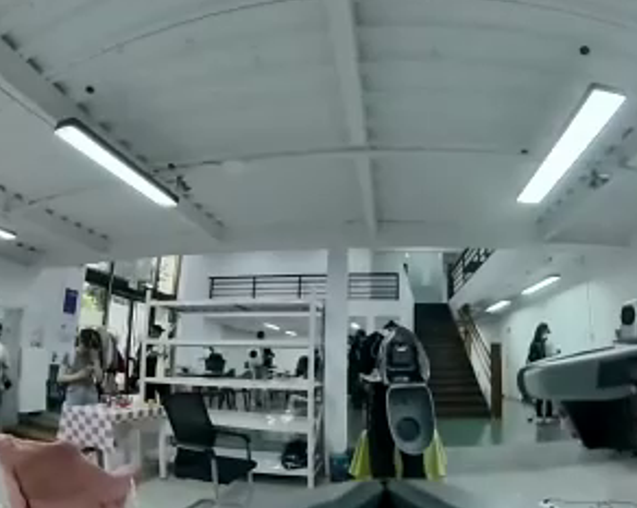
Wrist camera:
### Could you tell me how far apart point x=230, y=77 and point x=323, y=182 really are?
1.32 m

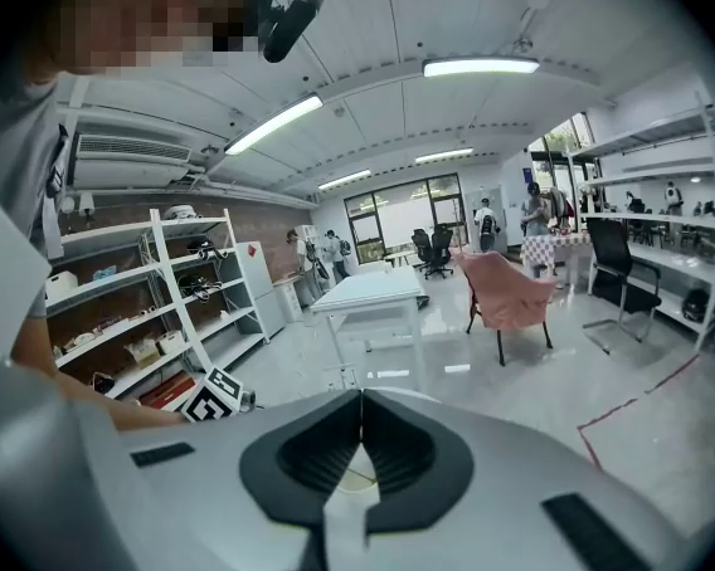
### Could you tell me how far apart point x=293, y=216 and point x=287, y=377 really are?
4.21 m

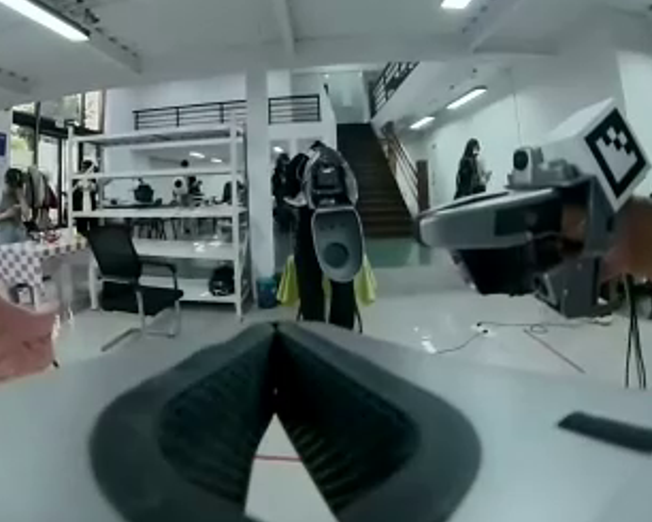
### Could you tell me how far apart point x=542, y=286 and point x=538, y=35 really are?
4.17 m

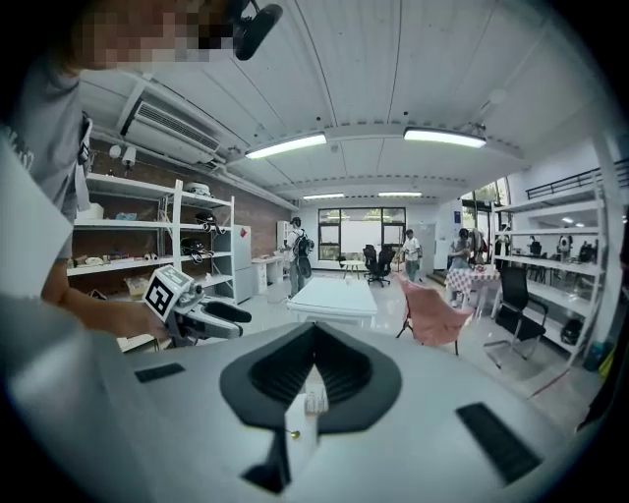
### Could you tell me how far apart point x=372, y=122 and point x=441, y=278 really are?
4.38 m

